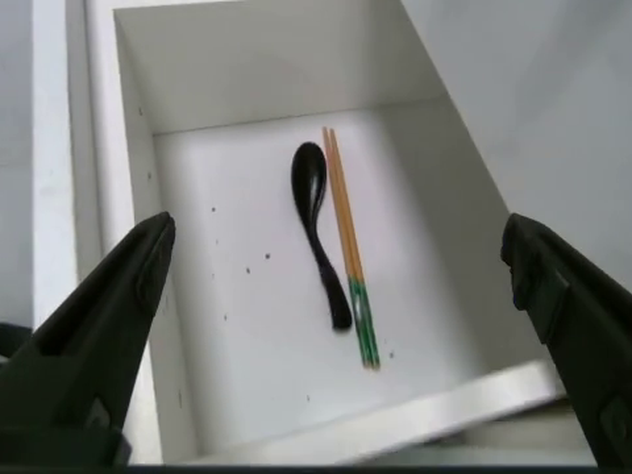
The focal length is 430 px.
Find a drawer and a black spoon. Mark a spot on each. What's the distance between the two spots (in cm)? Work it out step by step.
Drawer: at (221, 78), depth ≈ 36.4 cm
Black spoon: at (308, 173), depth ≈ 35.7 cm
Gap in the image plane ≈ 11.0 cm
Depth gap = 36.4 - 35.7 = 0.7 cm
Straight-line distance = sqrt(gap in the image plane^2 + depth gap^2) = sqrt(11.0^2 + 0.7^2) = 11.0 cm
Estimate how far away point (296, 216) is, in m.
0.363
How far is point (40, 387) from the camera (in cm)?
6.8
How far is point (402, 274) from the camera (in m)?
0.346
